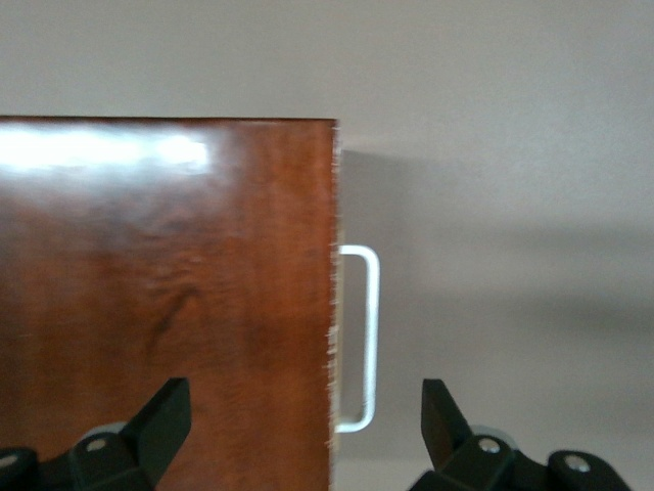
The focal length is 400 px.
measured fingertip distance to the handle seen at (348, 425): 38.9 cm
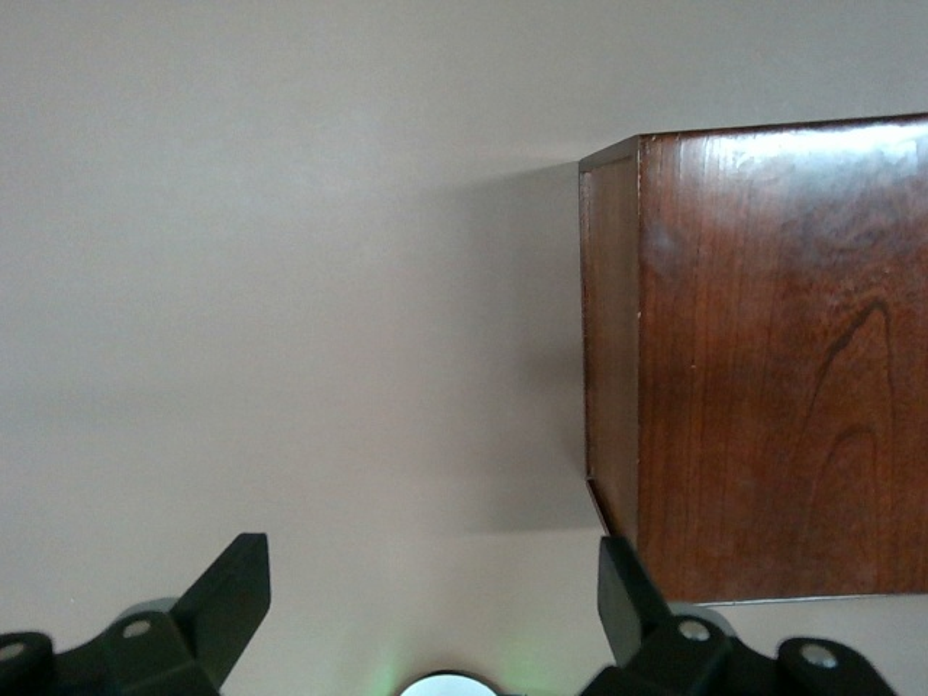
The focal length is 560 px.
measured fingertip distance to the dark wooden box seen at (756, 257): 30.6 cm
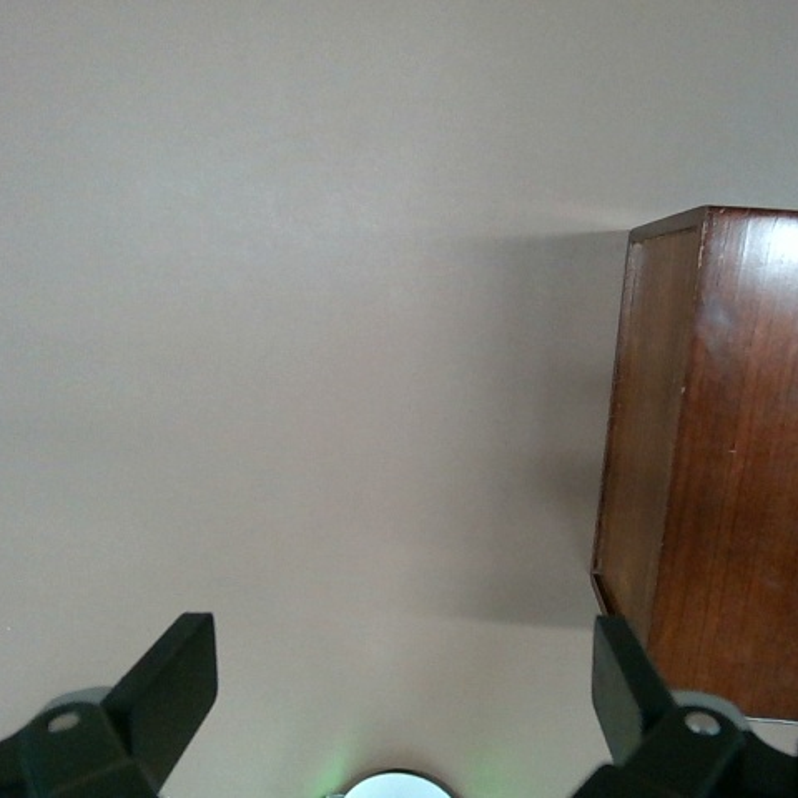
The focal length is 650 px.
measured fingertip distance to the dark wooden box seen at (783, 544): 35.0 cm
